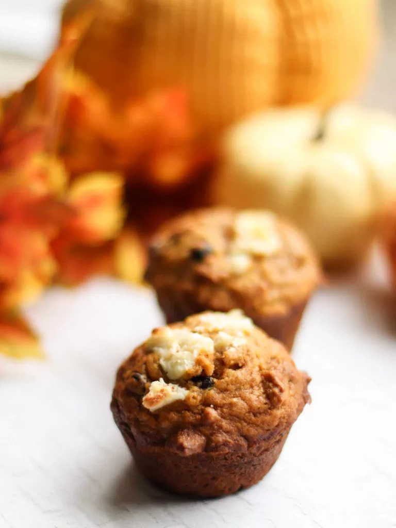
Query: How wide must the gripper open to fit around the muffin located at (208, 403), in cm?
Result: 6.6 centimetres.
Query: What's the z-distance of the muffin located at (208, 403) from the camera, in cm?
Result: 36.4 centimetres.
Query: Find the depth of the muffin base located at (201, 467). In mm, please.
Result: 365 millimetres.
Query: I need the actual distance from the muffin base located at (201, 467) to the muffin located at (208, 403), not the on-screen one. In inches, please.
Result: 0.9 inches.
